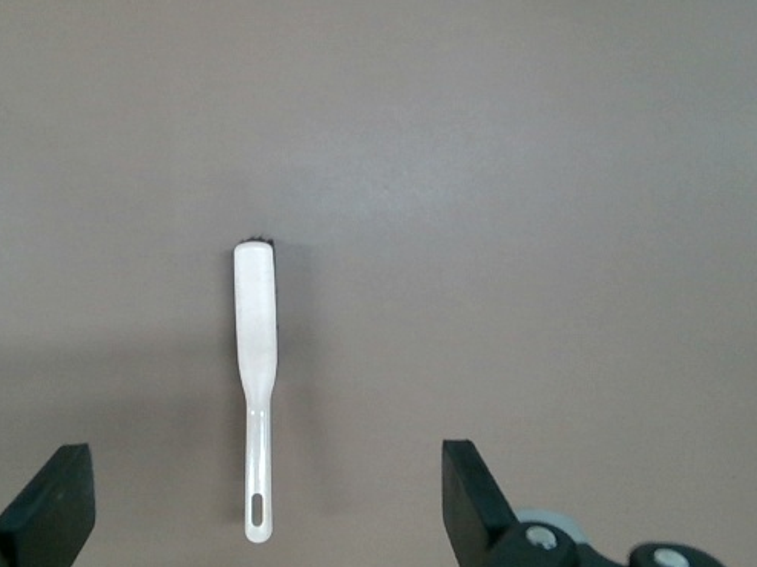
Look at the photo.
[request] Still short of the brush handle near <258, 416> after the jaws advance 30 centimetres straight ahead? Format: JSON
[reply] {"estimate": true}
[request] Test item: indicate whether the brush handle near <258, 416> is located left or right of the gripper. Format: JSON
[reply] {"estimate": "left"}
